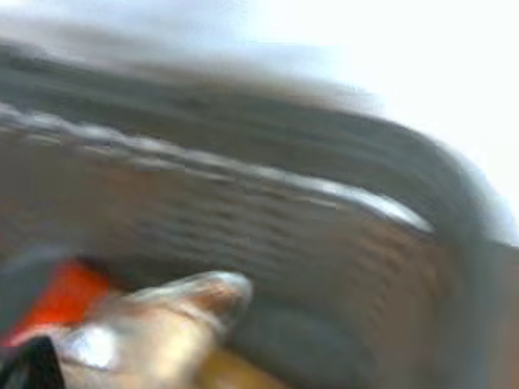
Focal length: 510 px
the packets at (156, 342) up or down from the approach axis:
down
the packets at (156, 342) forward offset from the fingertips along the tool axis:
20.4 cm
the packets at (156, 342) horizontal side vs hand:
left
